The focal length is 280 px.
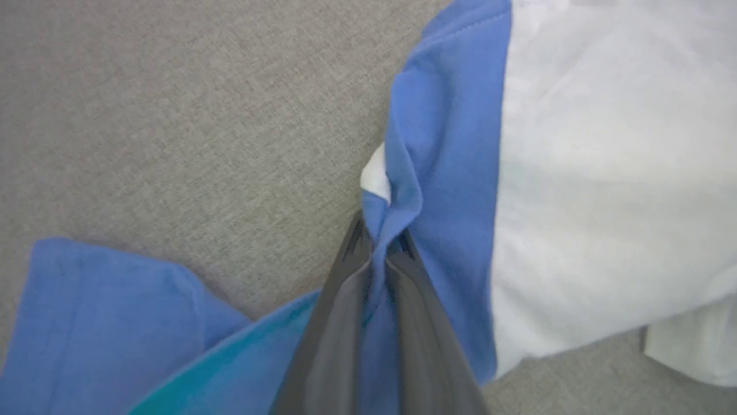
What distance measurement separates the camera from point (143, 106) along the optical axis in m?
0.12

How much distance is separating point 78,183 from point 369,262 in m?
0.13

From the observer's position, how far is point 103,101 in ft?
0.40

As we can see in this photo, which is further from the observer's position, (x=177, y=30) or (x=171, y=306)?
(x=177, y=30)

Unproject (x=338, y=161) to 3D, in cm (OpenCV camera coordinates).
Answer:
(-1.1, -1.4, 11.1)

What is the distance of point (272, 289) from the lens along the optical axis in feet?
0.34

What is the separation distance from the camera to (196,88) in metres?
0.12

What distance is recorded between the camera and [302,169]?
111 mm

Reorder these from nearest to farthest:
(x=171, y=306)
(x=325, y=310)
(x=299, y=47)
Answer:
(x=325, y=310) → (x=171, y=306) → (x=299, y=47)

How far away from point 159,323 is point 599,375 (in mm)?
164

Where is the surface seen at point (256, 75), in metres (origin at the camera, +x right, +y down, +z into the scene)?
(-0.047, -0.052, 0.119)

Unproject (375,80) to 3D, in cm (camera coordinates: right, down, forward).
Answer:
(0.4, -4.8, 11.6)

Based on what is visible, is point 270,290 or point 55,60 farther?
point 55,60

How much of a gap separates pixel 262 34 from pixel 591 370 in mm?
191

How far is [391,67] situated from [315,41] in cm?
3.5

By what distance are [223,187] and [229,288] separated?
39 millimetres

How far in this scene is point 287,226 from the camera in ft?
0.35

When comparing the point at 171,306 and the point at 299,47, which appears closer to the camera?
the point at 171,306

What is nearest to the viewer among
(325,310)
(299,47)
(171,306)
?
(325,310)

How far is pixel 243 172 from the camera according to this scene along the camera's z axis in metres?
0.11

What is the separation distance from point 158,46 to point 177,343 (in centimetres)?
12.6

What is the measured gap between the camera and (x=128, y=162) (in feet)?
0.38

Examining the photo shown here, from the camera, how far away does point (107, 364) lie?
0.10m
